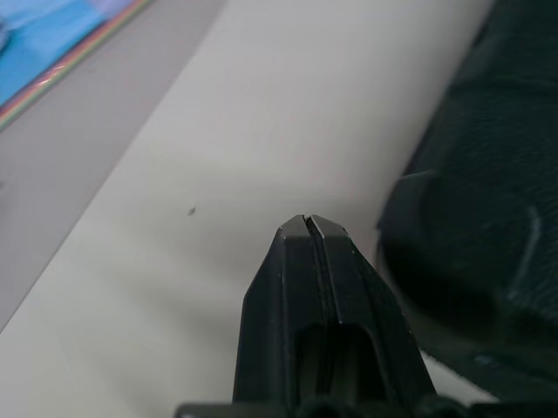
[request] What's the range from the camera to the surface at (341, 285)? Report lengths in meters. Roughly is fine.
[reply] 0.07 m.
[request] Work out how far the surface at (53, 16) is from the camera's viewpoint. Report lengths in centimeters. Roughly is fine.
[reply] 27 cm.
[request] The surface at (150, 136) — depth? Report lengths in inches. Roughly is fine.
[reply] 7 in.
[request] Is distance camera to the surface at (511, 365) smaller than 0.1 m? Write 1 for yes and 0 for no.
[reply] 1
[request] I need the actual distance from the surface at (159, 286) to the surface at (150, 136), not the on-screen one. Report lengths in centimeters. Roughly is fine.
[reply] 9 cm.
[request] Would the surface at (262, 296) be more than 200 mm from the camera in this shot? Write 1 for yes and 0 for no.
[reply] 0
